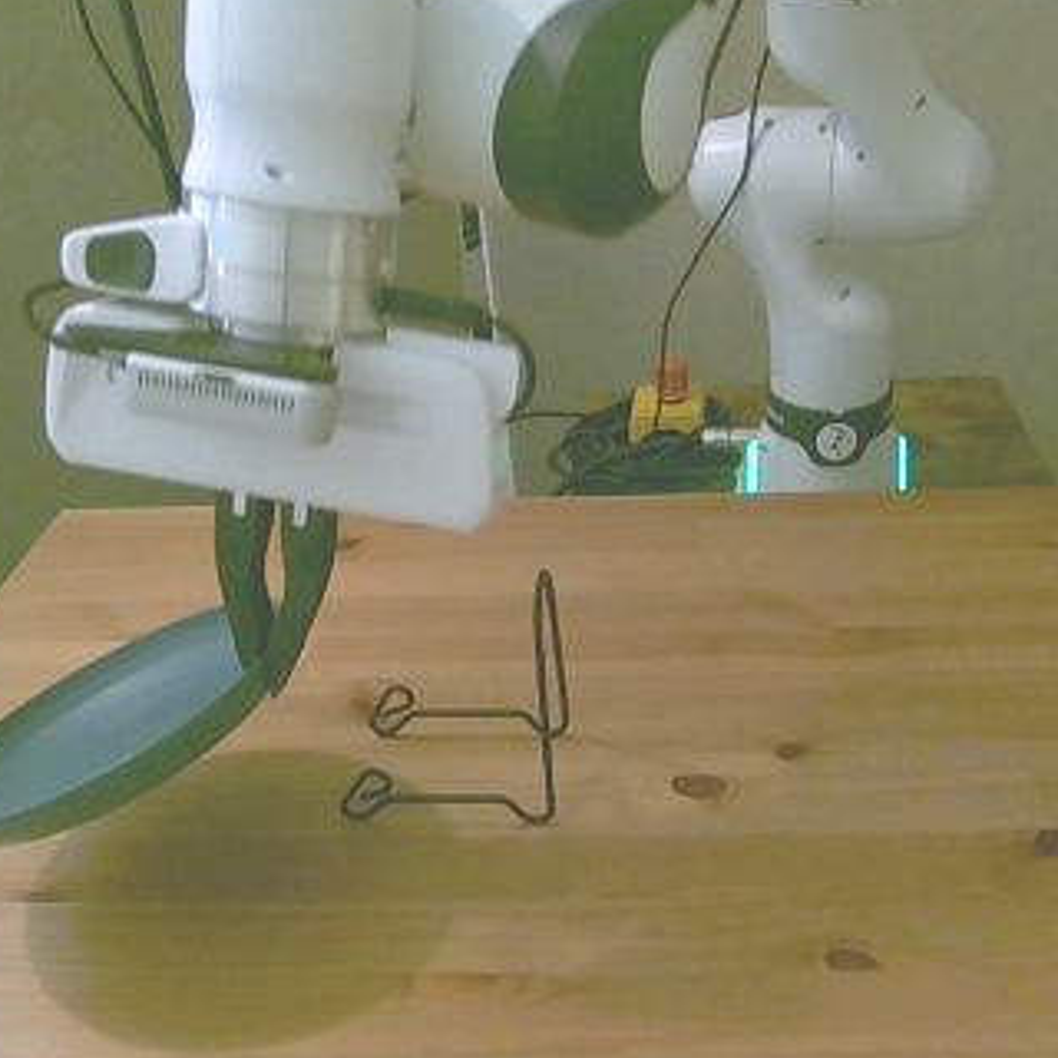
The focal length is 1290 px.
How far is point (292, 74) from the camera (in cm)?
47.1
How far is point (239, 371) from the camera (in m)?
0.542
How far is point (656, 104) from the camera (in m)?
0.516
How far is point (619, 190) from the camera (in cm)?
52.5
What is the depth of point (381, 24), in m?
0.482
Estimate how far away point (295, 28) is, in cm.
46.6
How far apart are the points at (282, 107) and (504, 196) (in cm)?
10.2
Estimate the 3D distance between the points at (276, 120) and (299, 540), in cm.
17.8
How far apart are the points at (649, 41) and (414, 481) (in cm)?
20.2
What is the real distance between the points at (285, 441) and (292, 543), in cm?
4.9
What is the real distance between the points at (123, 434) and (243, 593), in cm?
8.5
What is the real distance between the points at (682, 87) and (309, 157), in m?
0.155
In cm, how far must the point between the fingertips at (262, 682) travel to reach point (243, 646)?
2.5
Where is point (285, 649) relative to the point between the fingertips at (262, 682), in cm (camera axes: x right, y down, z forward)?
1.6, -1.7, -1.9
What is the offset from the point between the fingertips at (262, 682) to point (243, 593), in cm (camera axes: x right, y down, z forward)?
-0.1, -4.2, -2.7
